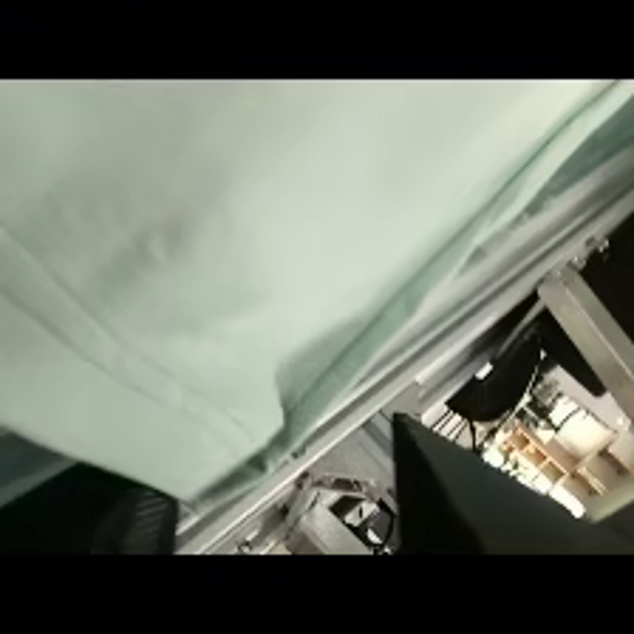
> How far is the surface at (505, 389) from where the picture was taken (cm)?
53.8 cm
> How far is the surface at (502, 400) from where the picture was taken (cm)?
54.3 cm
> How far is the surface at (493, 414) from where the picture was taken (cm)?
54.7 cm
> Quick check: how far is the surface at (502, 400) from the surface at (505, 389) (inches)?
0.4 in
